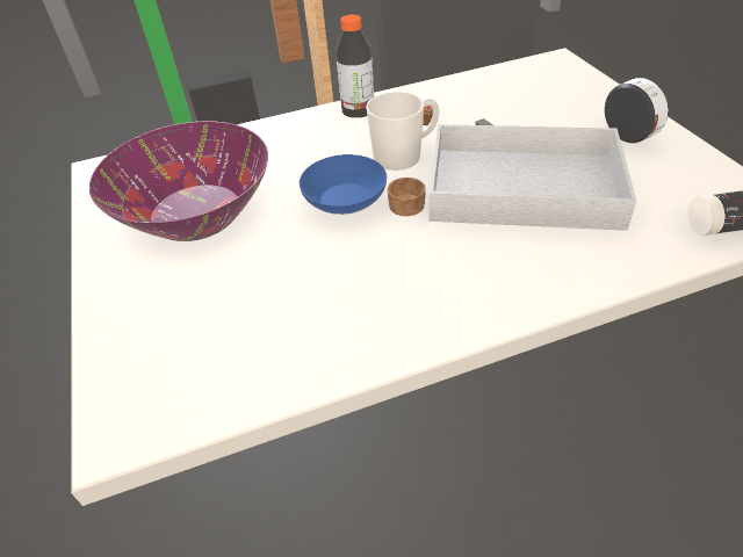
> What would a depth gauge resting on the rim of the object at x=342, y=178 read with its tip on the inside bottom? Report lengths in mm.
31
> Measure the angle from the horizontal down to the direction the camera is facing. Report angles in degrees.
45
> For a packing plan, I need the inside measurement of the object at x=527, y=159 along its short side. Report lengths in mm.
154
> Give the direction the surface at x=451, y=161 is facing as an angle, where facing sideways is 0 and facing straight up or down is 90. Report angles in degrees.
90
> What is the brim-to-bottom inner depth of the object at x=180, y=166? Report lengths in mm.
71
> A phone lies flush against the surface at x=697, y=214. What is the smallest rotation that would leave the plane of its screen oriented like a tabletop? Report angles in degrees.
90
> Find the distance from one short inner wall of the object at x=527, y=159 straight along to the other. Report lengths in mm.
234
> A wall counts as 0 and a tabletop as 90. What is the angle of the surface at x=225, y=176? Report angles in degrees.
41
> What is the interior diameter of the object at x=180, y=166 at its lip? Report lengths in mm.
220
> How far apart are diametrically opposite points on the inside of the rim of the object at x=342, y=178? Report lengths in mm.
113
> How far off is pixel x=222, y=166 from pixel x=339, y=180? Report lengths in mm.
168
